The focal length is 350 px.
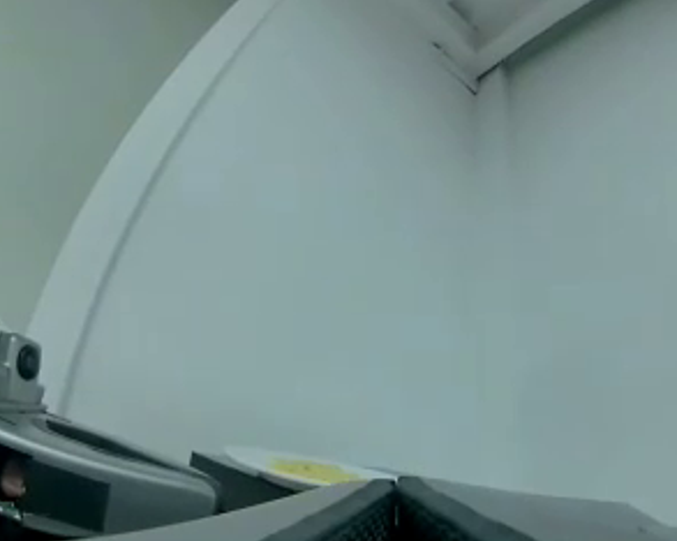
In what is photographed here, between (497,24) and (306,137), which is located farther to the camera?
(497,24)

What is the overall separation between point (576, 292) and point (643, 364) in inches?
10.64

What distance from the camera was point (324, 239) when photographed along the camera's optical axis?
89.6 cm

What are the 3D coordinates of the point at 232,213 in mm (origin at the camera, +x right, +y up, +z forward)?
(-242, 129, 806)

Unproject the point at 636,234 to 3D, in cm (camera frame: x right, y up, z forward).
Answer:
(75.2, 11.4, 70.5)

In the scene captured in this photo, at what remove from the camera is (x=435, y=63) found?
1.423 meters

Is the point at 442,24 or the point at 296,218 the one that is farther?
the point at 442,24

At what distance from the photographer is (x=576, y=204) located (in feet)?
2.961

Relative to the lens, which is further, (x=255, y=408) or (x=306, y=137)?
(x=306, y=137)

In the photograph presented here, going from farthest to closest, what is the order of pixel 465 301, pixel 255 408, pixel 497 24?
pixel 497 24 → pixel 465 301 → pixel 255 408

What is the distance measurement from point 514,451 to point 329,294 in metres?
0.649

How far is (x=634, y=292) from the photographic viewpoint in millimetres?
664

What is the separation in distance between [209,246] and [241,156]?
0.249m

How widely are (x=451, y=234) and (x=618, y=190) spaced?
0.534 meters

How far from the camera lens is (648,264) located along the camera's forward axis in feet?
2.146

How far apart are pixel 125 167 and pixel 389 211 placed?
2.225ft

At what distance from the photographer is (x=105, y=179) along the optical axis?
694 millimetres

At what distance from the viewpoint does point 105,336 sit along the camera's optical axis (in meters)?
0.617

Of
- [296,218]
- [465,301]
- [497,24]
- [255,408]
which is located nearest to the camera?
[255,408]

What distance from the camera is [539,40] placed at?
130.8 centimetres

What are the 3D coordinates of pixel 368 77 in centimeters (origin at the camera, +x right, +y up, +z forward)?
(8.6, 67.5, 116.7)

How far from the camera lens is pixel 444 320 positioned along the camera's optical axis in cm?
100.4

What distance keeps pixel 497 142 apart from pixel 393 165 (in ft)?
1.654
